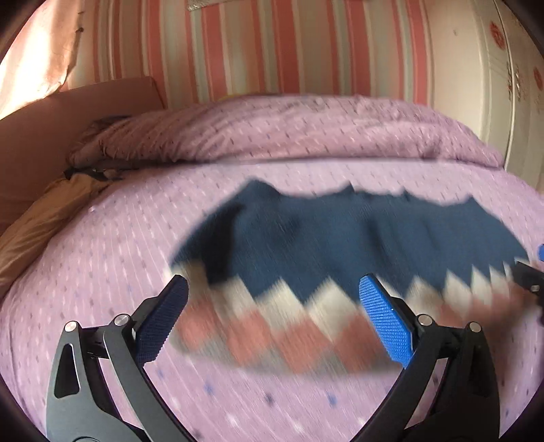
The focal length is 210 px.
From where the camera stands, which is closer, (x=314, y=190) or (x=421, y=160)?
(x=314, y=190)

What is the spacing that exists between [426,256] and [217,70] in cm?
164.4

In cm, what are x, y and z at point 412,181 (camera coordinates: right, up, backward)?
(34.7, 9.0, -43.0)

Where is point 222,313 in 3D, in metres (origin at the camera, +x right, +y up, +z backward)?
(-0.044, -0.085, -0.169)

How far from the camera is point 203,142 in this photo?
0.575 meters

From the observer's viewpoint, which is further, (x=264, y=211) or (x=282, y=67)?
(x=282, y=67)

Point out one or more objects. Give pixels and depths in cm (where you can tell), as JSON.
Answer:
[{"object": "tan pillow", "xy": [44, 221]}, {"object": "small knitted sweater", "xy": [340, 245], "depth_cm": 24.1}, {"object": "striped wall", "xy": [272, 44], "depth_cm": 110.5}, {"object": "brown headboard", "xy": [51, 129]}, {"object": "purple bedspread", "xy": [102, 272], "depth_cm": 25.7}, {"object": "rolled purple quilt", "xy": [272, 136], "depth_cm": 55.6}]

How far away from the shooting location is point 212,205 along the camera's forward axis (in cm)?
41.3

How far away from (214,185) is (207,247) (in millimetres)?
281

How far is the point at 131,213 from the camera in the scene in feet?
1.367

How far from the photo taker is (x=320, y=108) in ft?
2.073

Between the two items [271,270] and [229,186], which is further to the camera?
[229,186]

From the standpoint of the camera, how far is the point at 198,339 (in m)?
0.153

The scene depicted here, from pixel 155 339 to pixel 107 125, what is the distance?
113.6 cm

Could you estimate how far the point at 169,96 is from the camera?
1355mm

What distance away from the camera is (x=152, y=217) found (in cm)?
39.1

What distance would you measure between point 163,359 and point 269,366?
0.358 ft

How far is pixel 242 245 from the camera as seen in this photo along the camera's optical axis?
0.773 ft
